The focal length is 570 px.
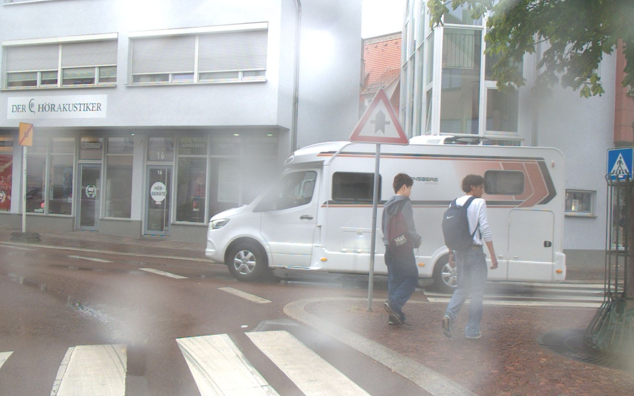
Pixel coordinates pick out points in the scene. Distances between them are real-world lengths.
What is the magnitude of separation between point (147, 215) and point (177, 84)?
13.8 feet

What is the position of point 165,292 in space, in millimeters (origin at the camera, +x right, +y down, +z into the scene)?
(-2414, 1432, 9033)

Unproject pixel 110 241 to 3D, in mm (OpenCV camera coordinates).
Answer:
(-6215, 1249, 17123)

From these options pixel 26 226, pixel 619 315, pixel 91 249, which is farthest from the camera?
pixel 26 226

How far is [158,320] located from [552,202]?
6.99 m

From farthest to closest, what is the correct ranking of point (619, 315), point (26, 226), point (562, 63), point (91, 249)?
point (26, 226) > point (91, 249) > point (562, 63) > point (619, 315)

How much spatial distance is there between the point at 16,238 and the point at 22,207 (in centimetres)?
412

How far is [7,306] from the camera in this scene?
773 centimetres

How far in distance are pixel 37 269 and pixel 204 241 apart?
260 inches

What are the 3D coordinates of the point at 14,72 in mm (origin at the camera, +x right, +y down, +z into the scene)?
(-10094, -4005, 19054)

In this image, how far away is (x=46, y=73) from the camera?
1865 centimetres

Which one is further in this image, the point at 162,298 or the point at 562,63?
the point at 162,298

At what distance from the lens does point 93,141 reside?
20.4m

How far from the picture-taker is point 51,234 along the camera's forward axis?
61.1ft

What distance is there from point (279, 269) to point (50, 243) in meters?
8.47

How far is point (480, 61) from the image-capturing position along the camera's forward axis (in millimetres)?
7478

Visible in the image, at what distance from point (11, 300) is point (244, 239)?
4.04 meters

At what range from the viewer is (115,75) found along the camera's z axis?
17799 mm

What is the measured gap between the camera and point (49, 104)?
60.3 ft

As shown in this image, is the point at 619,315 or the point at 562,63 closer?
the point at 619,315

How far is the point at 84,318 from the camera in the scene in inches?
290

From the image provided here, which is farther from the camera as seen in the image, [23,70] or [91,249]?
[23,70]

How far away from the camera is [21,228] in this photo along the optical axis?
19.8 metres
